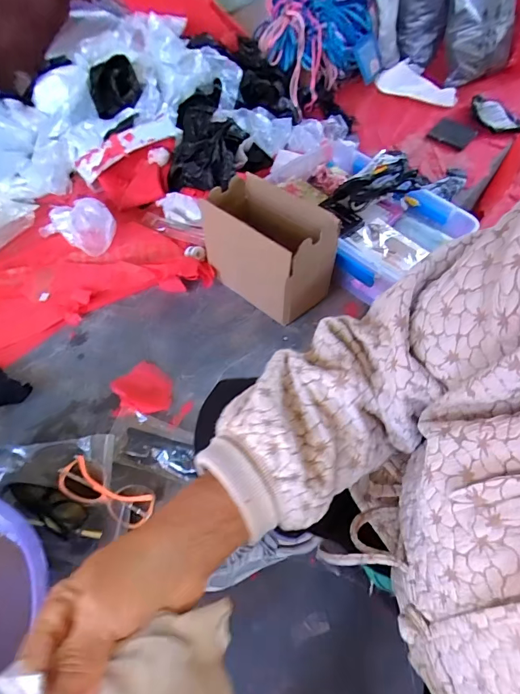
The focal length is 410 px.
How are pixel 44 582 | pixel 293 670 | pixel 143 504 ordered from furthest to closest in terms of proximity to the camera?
pixel 293 670 > pixel 143 504 > pixel 44 582

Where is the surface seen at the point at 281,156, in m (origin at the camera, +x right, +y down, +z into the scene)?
(0.049, -0.436, 0.931)

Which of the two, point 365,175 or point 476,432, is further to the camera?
point 365,175

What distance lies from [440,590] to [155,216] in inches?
32.47

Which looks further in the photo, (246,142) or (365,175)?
(246,142)

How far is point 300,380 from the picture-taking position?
0.298 meters

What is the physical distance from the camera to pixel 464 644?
211 mm

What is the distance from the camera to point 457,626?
21.5 centimetres

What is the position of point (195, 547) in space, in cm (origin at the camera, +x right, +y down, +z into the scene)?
(-4.0, 12.3, 25.0)

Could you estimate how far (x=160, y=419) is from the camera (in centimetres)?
63.2

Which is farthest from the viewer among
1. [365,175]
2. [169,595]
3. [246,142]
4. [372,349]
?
[246,142]

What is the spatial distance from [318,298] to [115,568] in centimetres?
58.8

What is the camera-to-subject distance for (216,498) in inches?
10.48

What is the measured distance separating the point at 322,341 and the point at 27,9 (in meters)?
1.342

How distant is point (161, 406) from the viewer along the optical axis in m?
0.638

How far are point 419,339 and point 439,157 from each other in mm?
1020

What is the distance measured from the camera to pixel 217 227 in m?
0.670

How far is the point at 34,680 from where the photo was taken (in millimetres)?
198

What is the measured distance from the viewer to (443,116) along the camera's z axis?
1182 millimetres

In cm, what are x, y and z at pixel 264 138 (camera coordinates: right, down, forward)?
(1.1, -48.3, 94.5)

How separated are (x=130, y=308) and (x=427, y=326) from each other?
59.0 cm

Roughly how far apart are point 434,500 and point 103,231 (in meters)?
0.806

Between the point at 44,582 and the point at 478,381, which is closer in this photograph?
the point at 478,381
